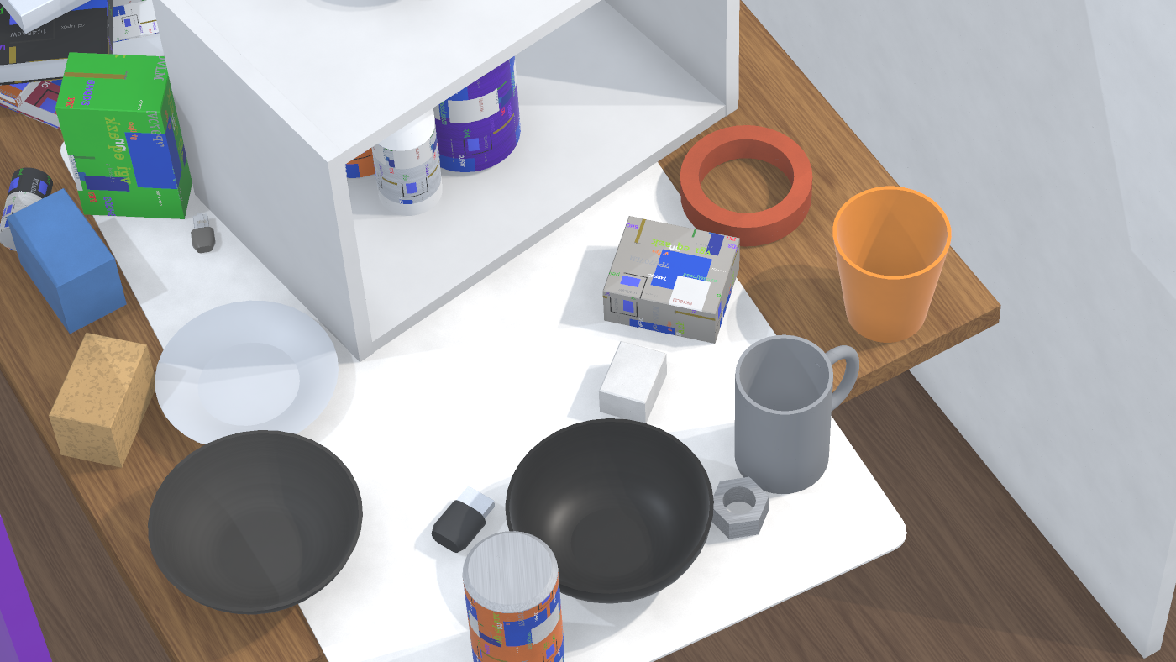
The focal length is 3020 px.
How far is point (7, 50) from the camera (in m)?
2.431
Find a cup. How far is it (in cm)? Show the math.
Pixel: (889, 249)
Edges: (884, 187), (909, 337)
Size in pixels = sqrt((909 - 884)**2 + (337 - 187)**2) = 152 px
Actual size ~ 11.8 cm
Depth = focal length * actual size / size in pixels = 3020 * 11.8 / 152 = 234.4 cm
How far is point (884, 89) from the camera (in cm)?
297.2
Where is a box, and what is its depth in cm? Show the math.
Pixel: (671, 279)
Edges: (612, 266), (731, 291)
Size in pixels = sqrt((731 - 612)**2 + (291 - 266)**2) = 122 px
Actual size ~ 9.4 cm
Depth = focal length * actual size / size in pixels = 3020 * 9.4 / 122 = 232.7 cm
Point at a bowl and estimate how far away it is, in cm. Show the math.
Pixel: (255, 522)
Edges: (148, 522), (361, 522)
Size in pixels = 361 - 148 = 213 px
Actual size ~ 15.6 cm
Depth = focal length * actual size / size in pixels = 3020 * 15.6 / 213 = 221.2 cm
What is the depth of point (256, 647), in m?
2.197
